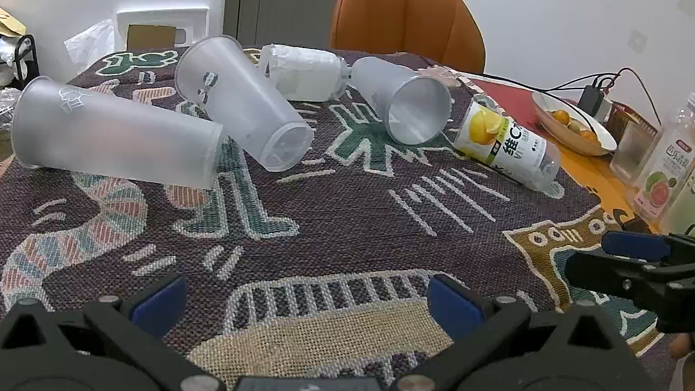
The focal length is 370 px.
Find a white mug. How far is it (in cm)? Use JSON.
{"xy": [305, 72], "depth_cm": 41.2}
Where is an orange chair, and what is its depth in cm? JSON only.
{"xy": [406, 17], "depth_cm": 87.8}
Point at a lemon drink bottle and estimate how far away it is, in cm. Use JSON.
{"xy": [508, 141], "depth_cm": 36.0}
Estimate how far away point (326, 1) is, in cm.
164.1
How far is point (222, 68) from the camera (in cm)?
32.8
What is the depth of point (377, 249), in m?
0.278
